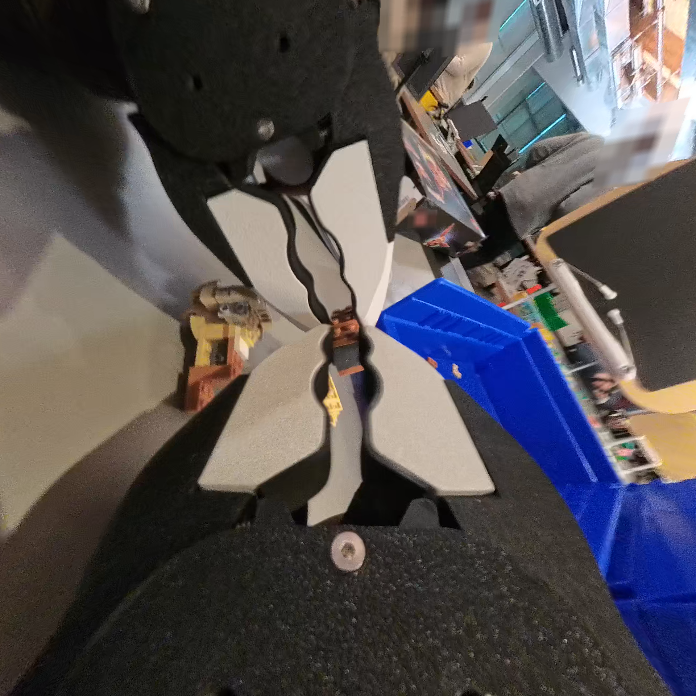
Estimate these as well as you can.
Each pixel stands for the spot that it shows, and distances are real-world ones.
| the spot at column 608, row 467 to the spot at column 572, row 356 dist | 191.2cm |
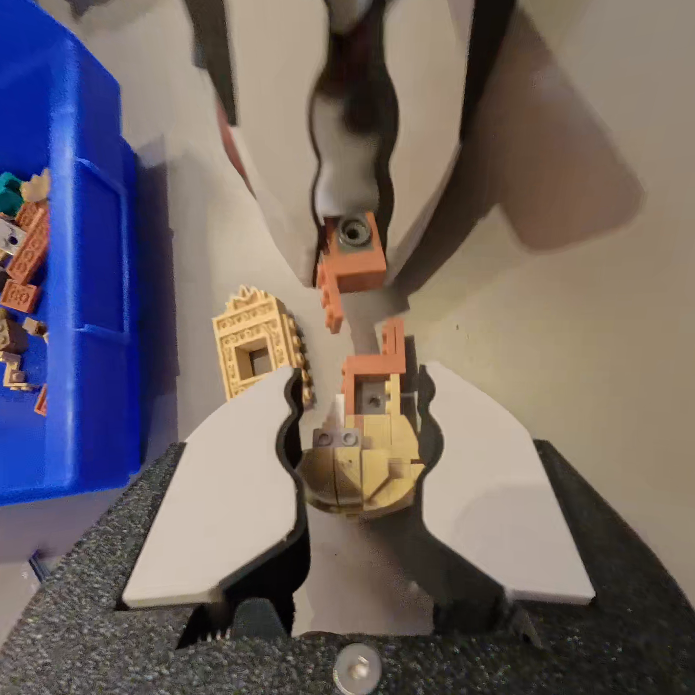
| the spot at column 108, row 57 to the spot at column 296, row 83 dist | 22.6cm |
